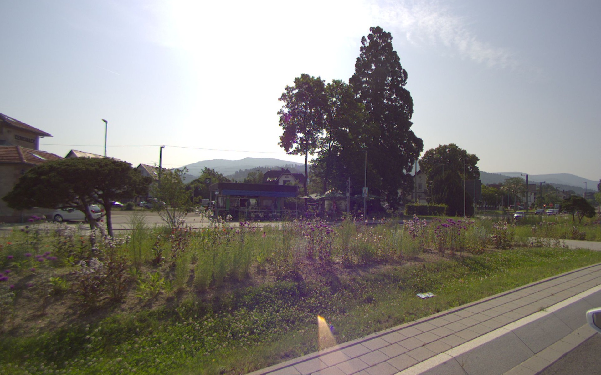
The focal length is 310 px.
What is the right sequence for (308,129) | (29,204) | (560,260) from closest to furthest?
(29,204), (560,260), (308,129)

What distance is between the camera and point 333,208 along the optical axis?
3693cm

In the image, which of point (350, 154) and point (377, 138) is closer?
point (350, 154)

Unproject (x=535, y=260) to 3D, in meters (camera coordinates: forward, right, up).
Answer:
(6.94, 5.25, -1.53)

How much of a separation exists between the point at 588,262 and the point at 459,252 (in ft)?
7.57

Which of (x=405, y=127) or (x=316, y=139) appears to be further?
(x=405, y=127)

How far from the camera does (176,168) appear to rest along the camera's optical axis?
12867 mm

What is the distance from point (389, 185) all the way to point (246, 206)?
26.0 m

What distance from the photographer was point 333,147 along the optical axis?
35.0 metres

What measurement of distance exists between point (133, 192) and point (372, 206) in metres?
42.4

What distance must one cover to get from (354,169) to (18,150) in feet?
98.6

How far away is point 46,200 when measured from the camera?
586 cm

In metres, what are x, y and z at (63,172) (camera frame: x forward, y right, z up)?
(6.15, -4.78, 0.33)

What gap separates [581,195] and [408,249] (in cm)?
2429

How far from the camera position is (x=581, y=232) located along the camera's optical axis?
1377 centimetres

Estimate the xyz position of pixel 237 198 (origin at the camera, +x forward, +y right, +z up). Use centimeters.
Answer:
(3392, -723, -89)

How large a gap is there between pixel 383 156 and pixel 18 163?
3961cm

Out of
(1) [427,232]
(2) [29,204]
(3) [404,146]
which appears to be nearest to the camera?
(2) [29,204]

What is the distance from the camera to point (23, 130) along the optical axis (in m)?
31.3

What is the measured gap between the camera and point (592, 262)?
6257 millimetres

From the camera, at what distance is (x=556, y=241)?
10896 millimetres

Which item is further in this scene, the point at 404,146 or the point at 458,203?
the point at 458,203

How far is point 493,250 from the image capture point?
783 centimetres
